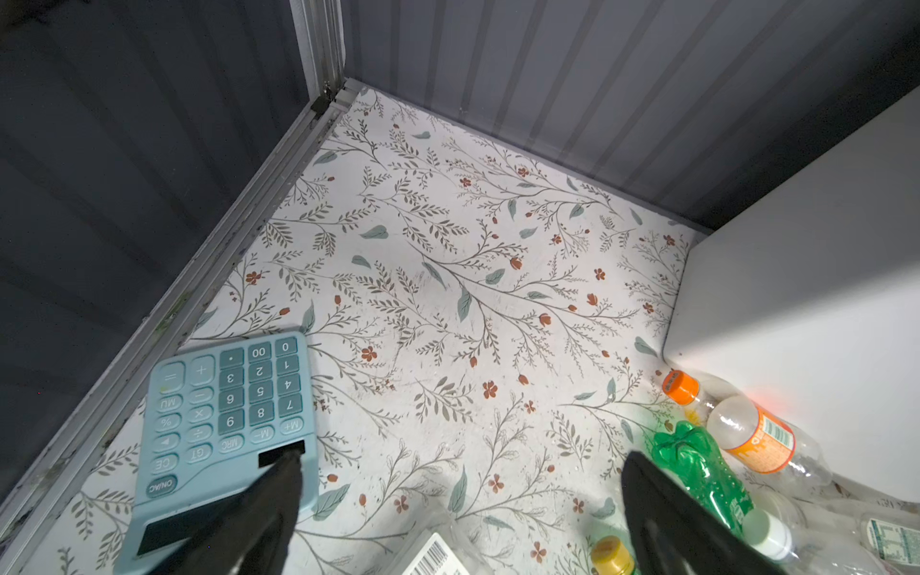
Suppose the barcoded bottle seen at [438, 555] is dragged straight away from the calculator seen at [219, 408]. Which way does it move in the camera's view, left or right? right
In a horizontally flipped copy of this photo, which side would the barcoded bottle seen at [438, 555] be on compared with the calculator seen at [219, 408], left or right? left
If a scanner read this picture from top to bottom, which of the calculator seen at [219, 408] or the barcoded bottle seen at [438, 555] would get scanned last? the barcoded bottle
